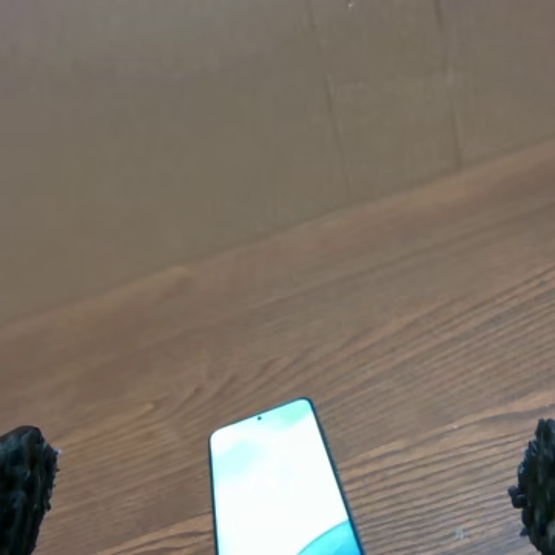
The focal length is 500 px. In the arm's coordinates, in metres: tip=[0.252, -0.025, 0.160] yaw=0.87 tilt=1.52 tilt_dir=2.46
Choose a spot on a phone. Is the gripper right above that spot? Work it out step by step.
Phone: at (281, 503)
Going straight down, the gripper lands: below the picture
Offset right in the picture ≈ -0.051 m
Offset up in the picture ≈ 0.116 m
Picture right, in the arm's axes = (cos(yaw), sin(yaw)) = (cos(0.87), sin(0.87)) = (0.645, 0.764)
Picture up, in the arm's axes = (-sin(yaw), cos(yaw)) = (-0.764, 0.645)
Move = offset right × picture right + offset up × picture up = -0.051 × (0.645, 0.764) + 0.116 × (-0.764, 0.645) = (-0.122, 0.036) m
New position = tip + move = (0.252, -0.025) + (-0.122, 0.036) = (0.130, 0.011) m
Length of the move = √((-0.122)² + 0.036²) = 0.127 m
Lined up (within 0.02 m)? 0.127 ≥ 0.02, so no
